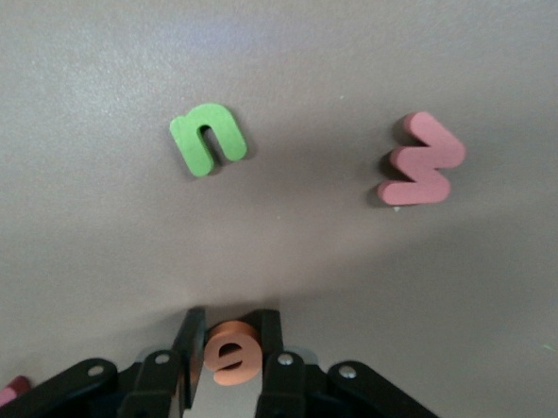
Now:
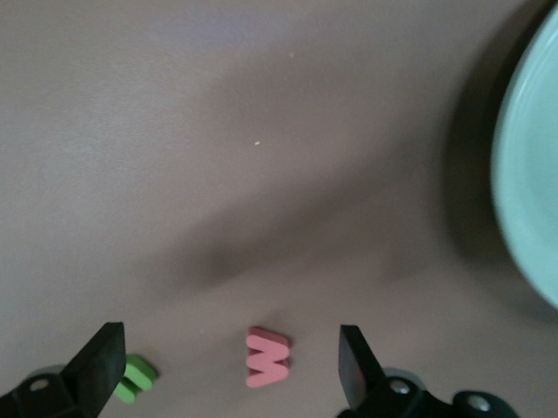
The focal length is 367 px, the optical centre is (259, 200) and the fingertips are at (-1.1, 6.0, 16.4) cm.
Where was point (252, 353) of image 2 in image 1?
[411, 145]
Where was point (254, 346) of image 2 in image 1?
[420, 132]
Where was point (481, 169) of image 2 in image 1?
out of view
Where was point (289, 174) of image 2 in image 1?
out of view
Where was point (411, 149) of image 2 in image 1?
out of view
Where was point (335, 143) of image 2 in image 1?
out of view
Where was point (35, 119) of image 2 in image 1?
out of view
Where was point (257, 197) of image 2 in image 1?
out of view
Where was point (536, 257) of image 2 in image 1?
out of view
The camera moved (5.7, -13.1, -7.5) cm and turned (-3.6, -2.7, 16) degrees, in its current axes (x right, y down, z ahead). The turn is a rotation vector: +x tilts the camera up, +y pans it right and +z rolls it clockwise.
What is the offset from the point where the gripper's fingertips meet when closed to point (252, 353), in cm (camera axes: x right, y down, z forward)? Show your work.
Same point in image 1: (411, 145)
Lens distortion: small
With the camera's turn undone = (411, 145) rotated by (3.6, 2.7, -16) degrees = (409, 76)
Parallax in y = 76 - 353 = -277 px
Pixels from centre = 76 - 200 = -124 px
Depth = (focal length * move down - pixels from centre * move ahead) / parallax = (367 * (-13.1) - (-124) * (-7.5)) / (-277) = (-4807.7 - 930) / (-277) = -5737.7 / (-277) = 20.7 cm
Right of the camera = (x - centre x) * depth / focal length = (252 - 259) * 20.7 / 367 = -0.4 cm
Down from the camera = (y - centre y) * depth / focal length = (353 - 200) * 20.7 / 367 = 8.6 cm
Offset = (right, down, depth) - fingertips = (-0.4, 8.6, 20.7) - (-1.1, 6.0, 16.4) = (0.7, 2.6, 4.3) cm
Between the fingers? no
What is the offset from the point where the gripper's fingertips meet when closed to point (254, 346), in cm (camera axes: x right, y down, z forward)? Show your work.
Same point in image 1: (420, 132)
Lens distortion: small
With the camera's turn undone = (420, 132) rotated by (3.6, 2.7, -16) degrees = (414, 60)
Parallax in y = 60 - 346 = -286 px
Pixels from centre = 60 - 200 = -140 px
Depth = (focal length * move down - pixels from centre * move ahead) / parallax = (367 * (-13.1) - (-140) * (-7.5)) / (-286) = (-4807.7 - 1050) / (-286) = -5857.7 / (-286) = 20.5 cm
Right of the camera = (x - centre x) * depth / focal length = (254 - 259) * 20.5 / 367 = -0.3 cm
Down from the camera = (y - centre y) * depth / focal length = (346 - 200) * 20.5 / 367 = 8.2 cm
Offset = (right, down, depth) - fingertips = (-0.3, 8.2, 20.5) - (-1.1, 6.0, 16.4) = (0.8, 2.2, 4.1) cm
Between the fingers? no
